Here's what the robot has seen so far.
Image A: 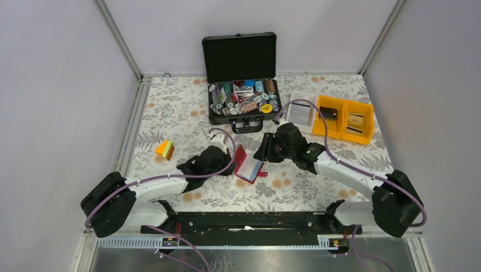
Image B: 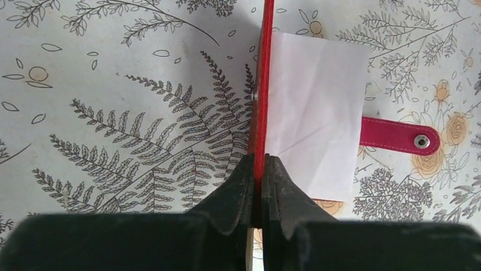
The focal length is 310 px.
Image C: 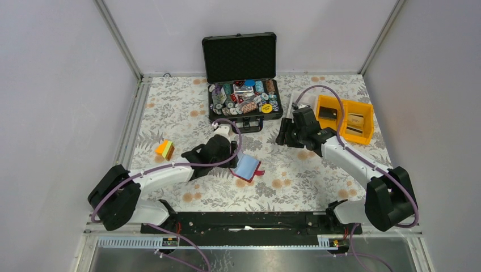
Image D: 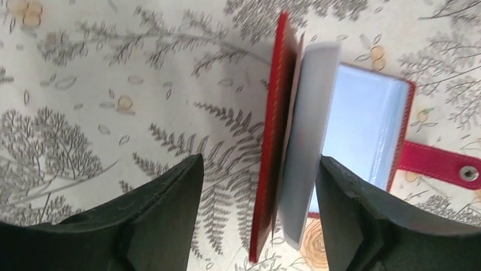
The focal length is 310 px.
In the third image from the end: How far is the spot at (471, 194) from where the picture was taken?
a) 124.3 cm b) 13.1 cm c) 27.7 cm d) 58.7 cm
c)
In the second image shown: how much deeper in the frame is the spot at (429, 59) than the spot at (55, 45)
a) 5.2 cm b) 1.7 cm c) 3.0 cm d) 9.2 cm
d)
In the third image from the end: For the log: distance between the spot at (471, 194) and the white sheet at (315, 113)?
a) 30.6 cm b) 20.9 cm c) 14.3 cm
b)
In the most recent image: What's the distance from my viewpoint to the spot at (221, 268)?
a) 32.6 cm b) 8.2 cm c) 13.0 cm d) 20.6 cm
d)
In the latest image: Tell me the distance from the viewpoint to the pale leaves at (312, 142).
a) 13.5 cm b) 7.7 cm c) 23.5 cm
a)
